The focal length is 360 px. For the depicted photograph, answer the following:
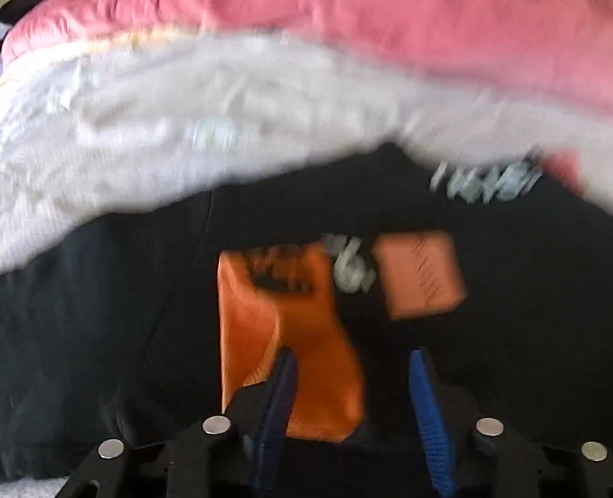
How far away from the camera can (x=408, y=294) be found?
175 mm

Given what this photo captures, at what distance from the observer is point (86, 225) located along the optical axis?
0.622 ft

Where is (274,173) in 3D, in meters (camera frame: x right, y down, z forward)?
(-0.022, -0.050, 0.233)

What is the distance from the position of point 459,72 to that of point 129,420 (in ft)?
1.357

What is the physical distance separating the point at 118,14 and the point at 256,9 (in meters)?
0.275

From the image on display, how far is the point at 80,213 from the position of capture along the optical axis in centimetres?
21.0

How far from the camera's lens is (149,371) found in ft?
0.472

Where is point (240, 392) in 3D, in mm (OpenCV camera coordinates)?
(-18, 38, 89)

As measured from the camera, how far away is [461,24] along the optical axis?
0.321 meters

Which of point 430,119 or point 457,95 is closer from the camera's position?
point 430,119

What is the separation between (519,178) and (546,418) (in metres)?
0.174

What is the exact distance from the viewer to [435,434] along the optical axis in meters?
0.075

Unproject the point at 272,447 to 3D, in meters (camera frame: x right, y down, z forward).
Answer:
(-0.009, 0.046, 0.075)

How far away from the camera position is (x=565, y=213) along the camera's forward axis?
0.217 meters

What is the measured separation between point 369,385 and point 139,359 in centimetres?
10.5

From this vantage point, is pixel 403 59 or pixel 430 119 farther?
pixel 403 59

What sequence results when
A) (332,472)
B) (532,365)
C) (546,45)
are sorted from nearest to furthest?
(332,472) < (532,365) < (546,45)

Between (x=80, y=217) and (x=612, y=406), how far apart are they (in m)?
0.343

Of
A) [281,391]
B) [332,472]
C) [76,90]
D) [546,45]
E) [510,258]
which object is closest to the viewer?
[281,391]

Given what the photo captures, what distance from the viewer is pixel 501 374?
14.6 cm

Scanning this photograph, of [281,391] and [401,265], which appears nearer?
[281,391]

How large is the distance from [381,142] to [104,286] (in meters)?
0.200

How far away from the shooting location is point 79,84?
334 mm
